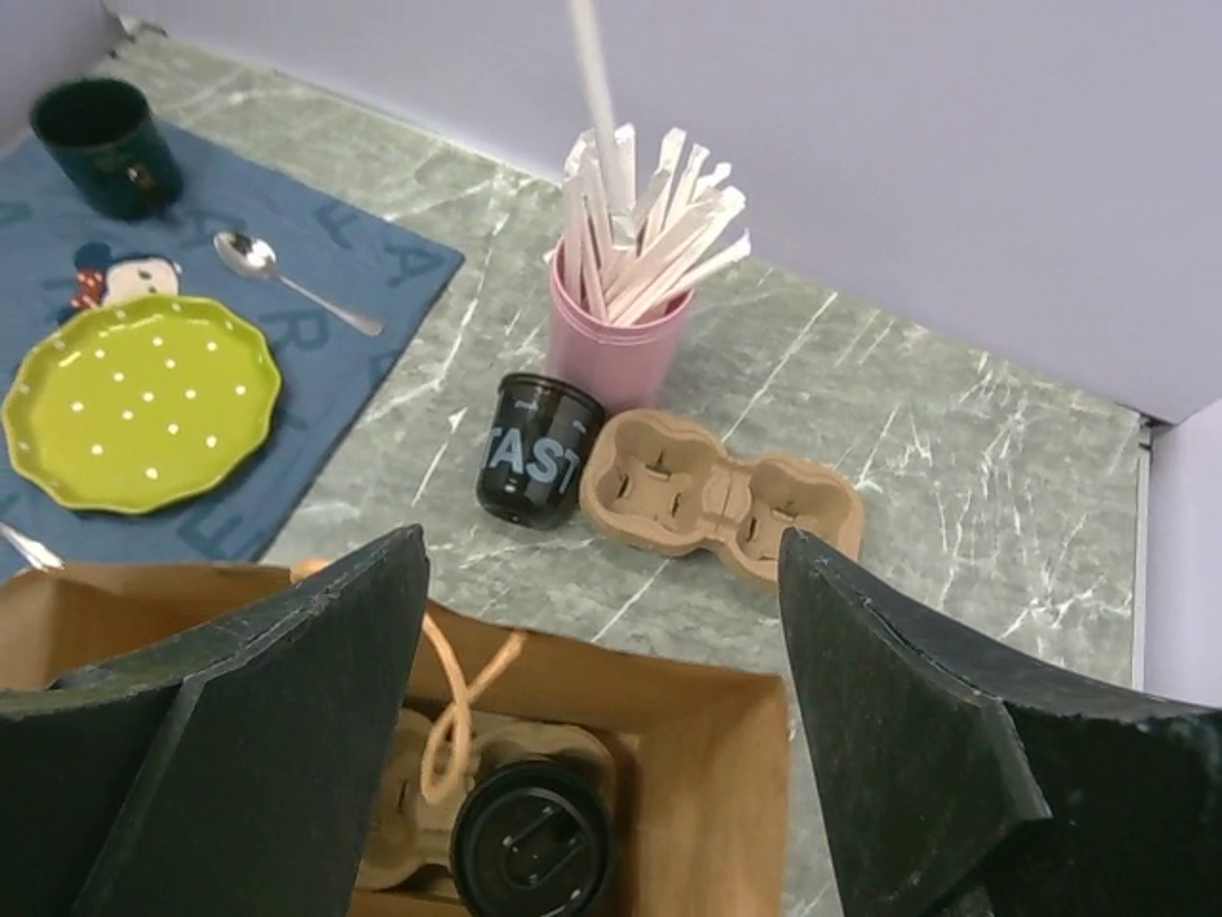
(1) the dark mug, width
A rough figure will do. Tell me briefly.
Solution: Approximately 0.09m.
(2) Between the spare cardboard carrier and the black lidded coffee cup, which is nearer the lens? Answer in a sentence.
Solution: The black lidded coffee cup is nearer.
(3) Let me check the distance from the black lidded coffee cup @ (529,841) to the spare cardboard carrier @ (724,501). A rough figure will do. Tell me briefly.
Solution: ~0.27m
